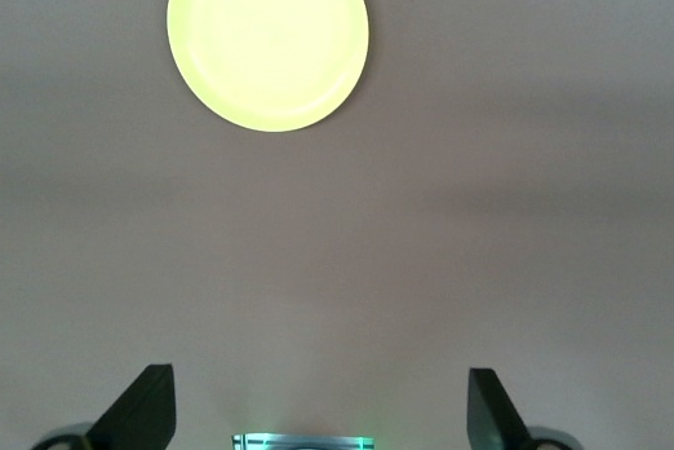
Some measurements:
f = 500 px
The yellow plate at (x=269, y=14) is located 38.7 cm from the end effector's fingertips.
